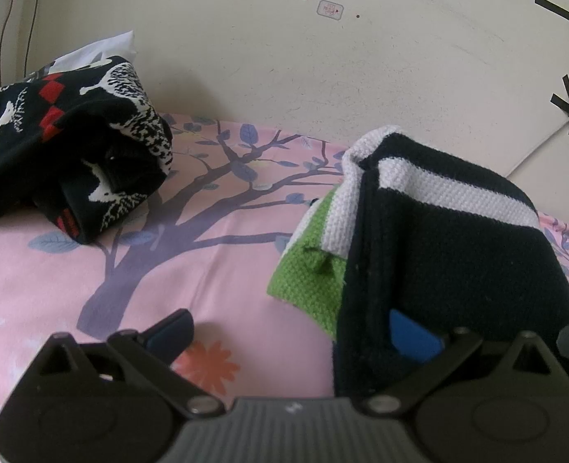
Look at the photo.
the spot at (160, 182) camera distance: 219 mm
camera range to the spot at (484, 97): 378 mm
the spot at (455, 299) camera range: 132 mm
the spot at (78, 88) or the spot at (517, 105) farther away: The spot at (517, 105)
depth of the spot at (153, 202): 234 mm
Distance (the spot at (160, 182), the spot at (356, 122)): 321 mm
